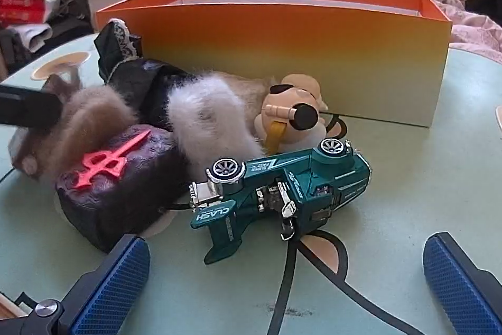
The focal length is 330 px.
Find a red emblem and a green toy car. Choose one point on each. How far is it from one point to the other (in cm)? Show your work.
Red emblem: at (104, 164), depth ≈ 11.8 cm
Green toy car: at (287, 186), depth ≈ 11.6 cm
Difference in the image plane ≈ 7.5 cm
Depth difference = 11.8 - 11.6 = 0.2 cm
Straight-line distance = √(difference in the image plane² + depth difference²) = √(7.5² + 0.2²) = 7.5 cm
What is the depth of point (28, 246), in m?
0.113
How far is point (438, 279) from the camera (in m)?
0.095
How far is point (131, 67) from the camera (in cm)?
16.3
